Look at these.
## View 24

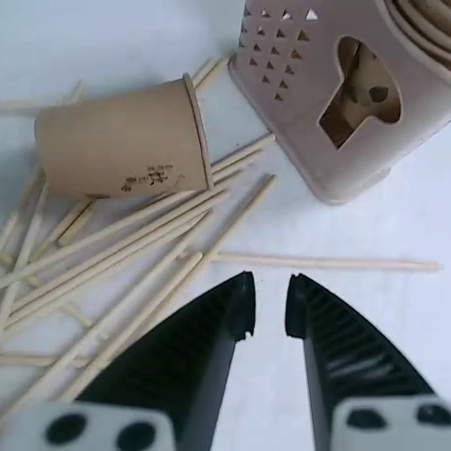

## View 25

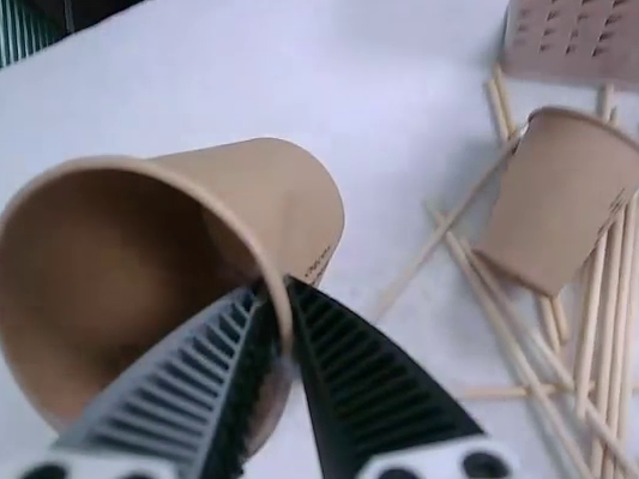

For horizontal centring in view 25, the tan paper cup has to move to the left.
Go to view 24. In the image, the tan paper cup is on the left.
